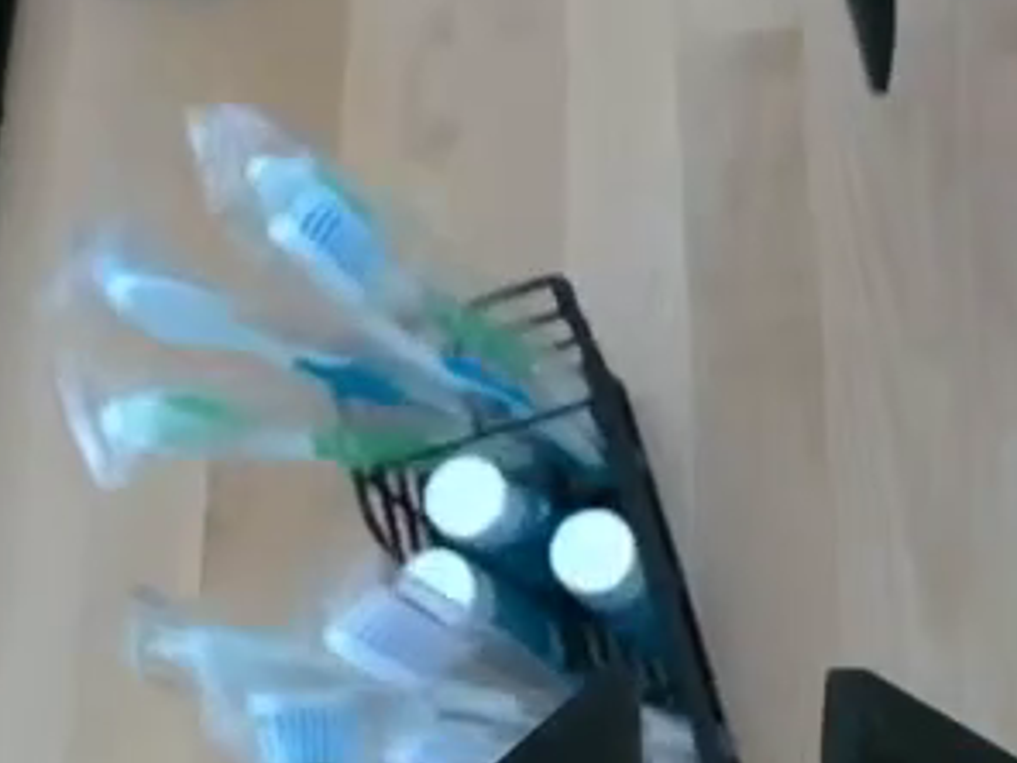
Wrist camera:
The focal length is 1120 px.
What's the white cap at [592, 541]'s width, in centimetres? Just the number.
2.3
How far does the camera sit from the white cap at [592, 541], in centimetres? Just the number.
29.3
